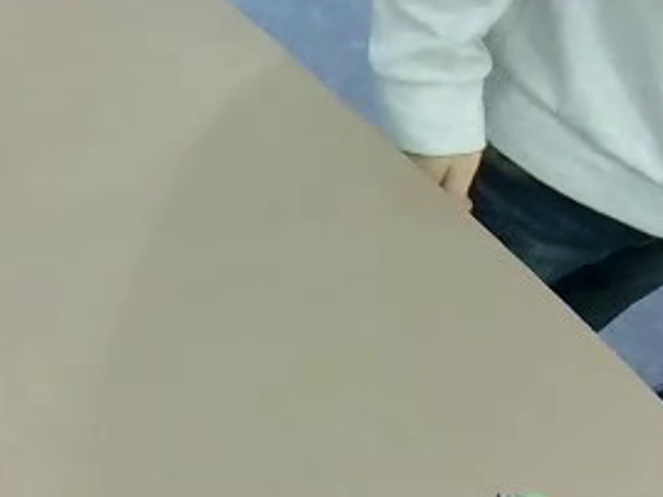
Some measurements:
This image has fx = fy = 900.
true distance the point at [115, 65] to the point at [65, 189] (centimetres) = 11
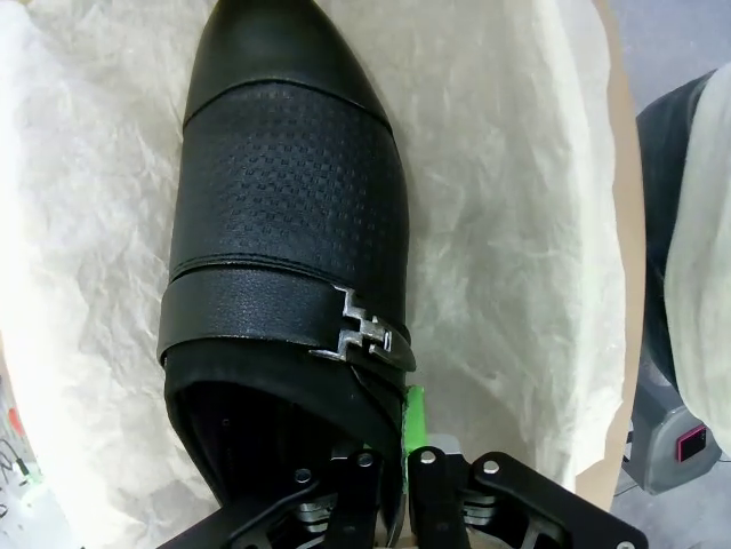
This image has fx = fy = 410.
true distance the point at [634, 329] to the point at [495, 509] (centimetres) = 19
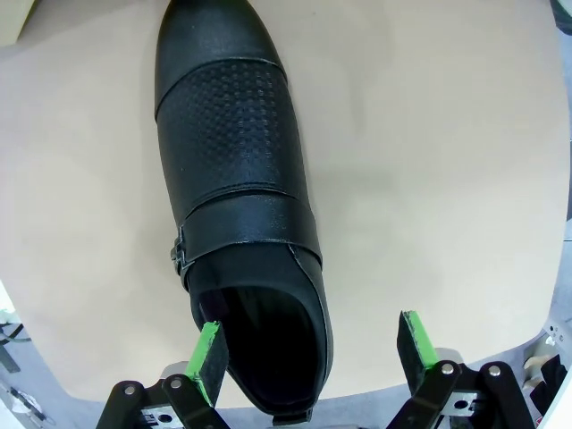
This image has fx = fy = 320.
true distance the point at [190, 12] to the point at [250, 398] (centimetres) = 22
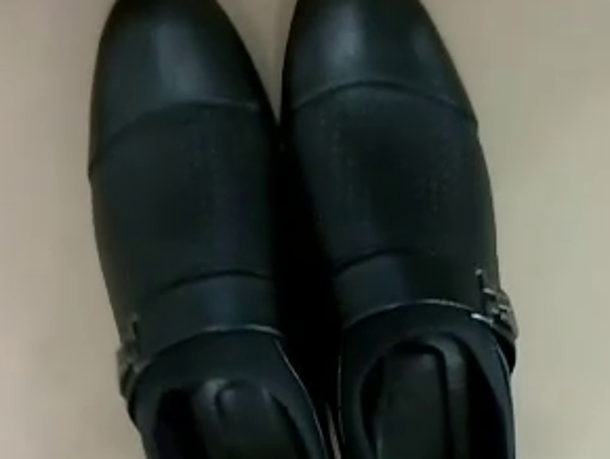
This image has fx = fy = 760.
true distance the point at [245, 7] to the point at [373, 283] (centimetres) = 15
